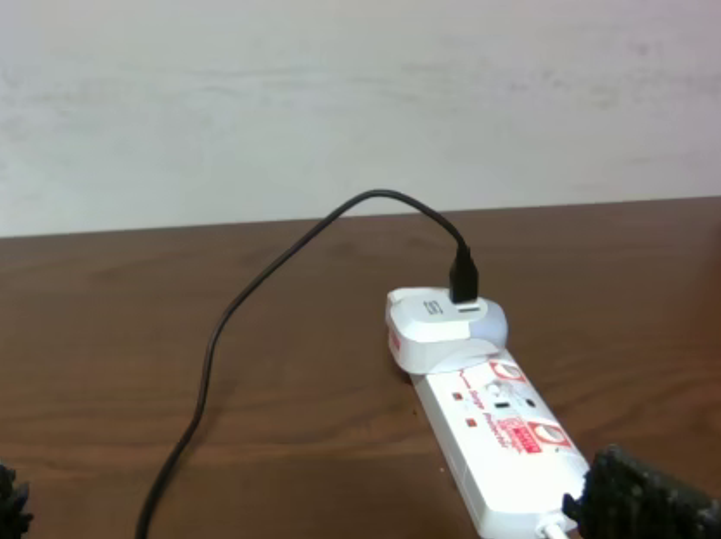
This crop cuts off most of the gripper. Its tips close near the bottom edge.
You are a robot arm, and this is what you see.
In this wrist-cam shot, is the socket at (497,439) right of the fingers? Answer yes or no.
Yes.
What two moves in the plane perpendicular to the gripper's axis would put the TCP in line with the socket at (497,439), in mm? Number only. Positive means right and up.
[112, -116]
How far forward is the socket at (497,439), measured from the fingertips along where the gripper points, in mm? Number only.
171
